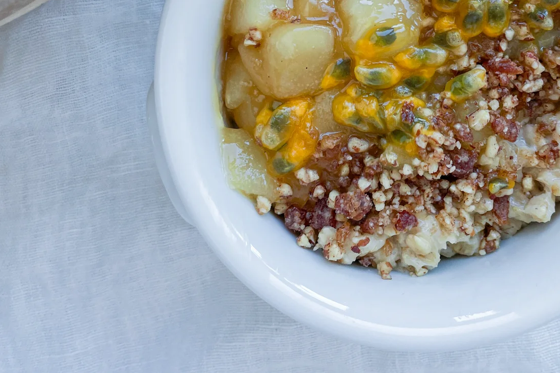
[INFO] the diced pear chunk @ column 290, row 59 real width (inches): 0.7
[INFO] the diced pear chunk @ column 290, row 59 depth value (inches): 13.3
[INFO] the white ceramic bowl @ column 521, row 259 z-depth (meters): 0.347
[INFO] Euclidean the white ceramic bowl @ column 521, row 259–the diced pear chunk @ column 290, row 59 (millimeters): 77
